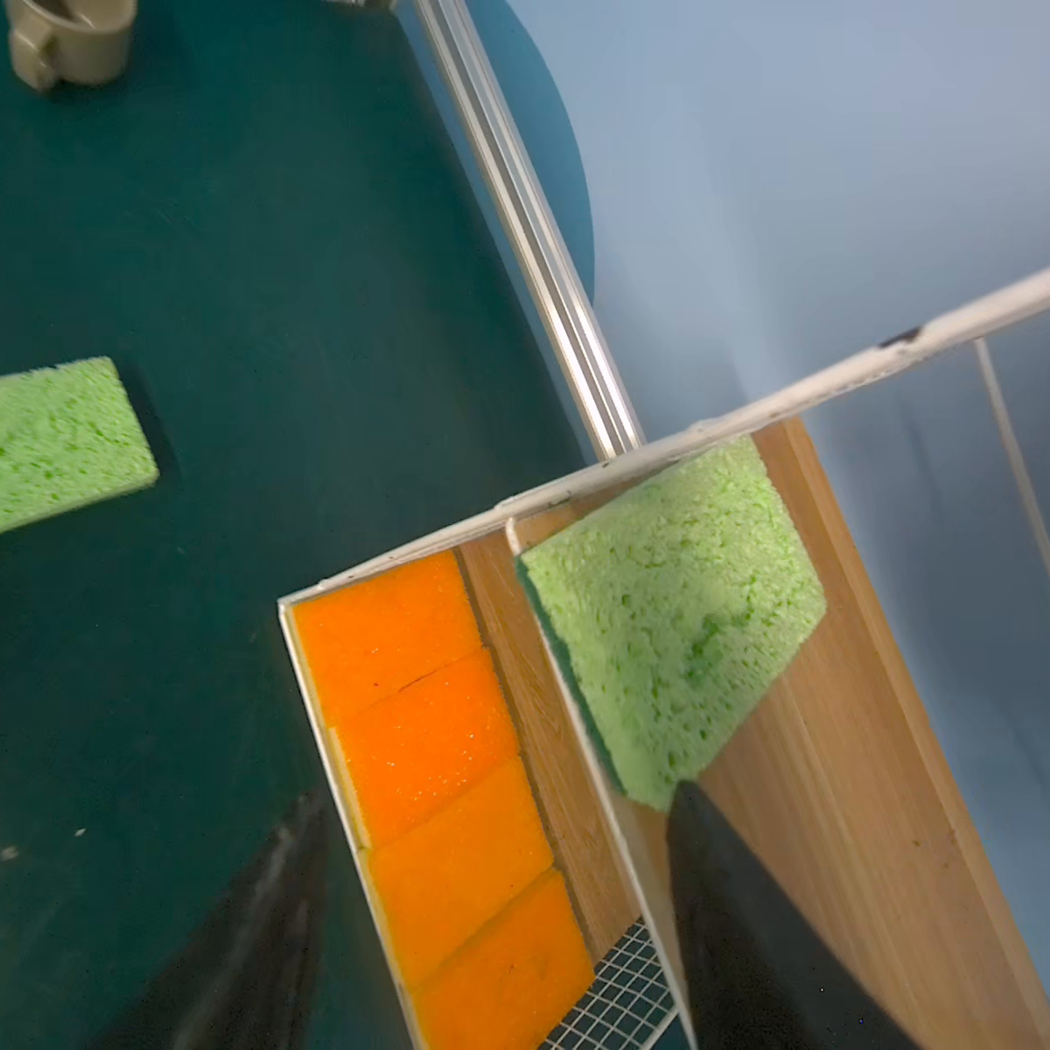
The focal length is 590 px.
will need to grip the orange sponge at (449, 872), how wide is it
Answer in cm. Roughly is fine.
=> I'd put it at 7 centimeters.
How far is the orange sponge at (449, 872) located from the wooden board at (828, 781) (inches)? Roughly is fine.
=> They're about 9 inches apart.
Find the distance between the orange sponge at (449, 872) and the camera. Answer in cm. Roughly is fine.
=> The depth is 35 centimeters.
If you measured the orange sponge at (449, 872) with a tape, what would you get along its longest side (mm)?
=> Roughly 111 millimeters.
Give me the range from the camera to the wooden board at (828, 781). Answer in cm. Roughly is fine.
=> It's roughly 22 centimeters from the lens.
